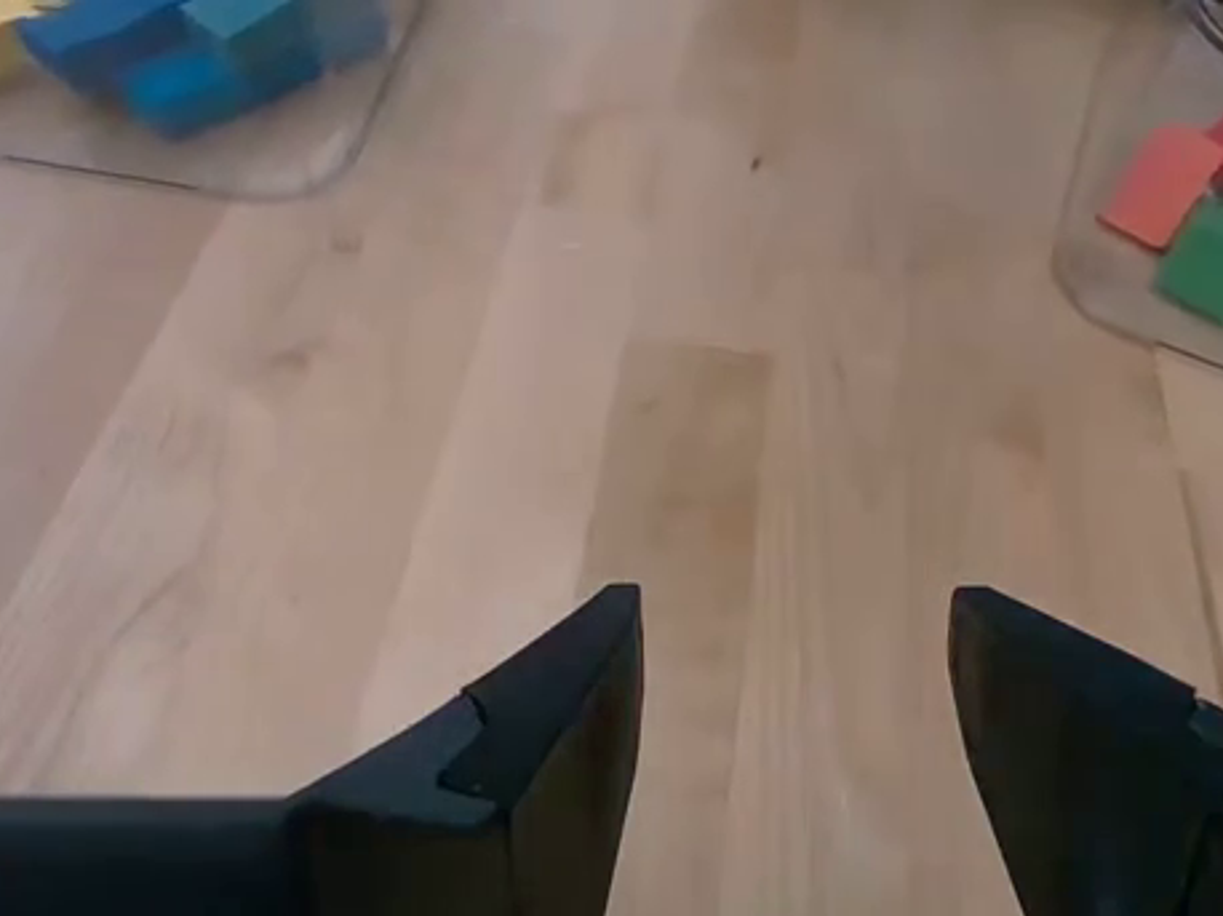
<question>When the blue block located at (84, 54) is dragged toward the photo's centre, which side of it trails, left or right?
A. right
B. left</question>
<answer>B. left</answer>
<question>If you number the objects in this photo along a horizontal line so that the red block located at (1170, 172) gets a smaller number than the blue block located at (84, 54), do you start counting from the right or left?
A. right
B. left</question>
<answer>A. right</answer>
